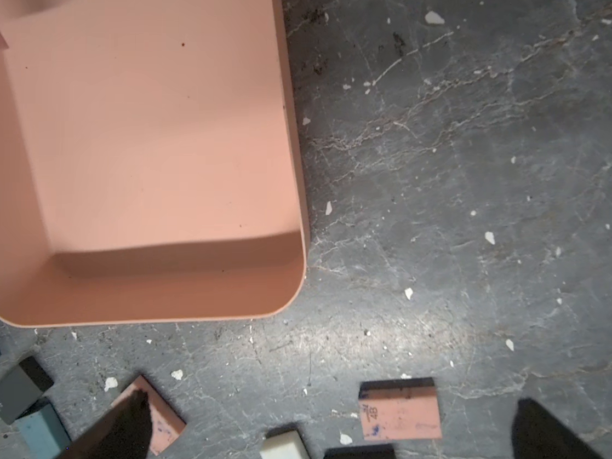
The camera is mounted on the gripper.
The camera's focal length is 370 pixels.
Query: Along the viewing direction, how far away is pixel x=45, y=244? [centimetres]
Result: 25
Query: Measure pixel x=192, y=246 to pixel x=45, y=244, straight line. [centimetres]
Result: 10
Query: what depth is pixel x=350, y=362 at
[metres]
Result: 0.22
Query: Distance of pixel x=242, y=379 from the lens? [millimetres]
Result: 243
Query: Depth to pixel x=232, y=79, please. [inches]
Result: 8
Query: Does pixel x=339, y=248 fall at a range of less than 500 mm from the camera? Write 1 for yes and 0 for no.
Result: 1
